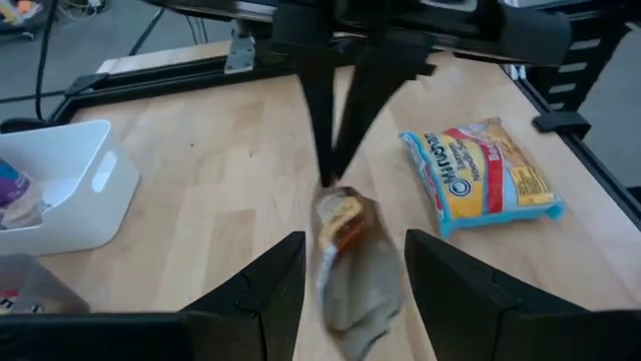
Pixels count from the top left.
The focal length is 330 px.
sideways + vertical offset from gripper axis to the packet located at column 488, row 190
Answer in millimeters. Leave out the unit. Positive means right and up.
[145, -54]

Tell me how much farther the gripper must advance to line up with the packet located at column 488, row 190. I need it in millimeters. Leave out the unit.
188

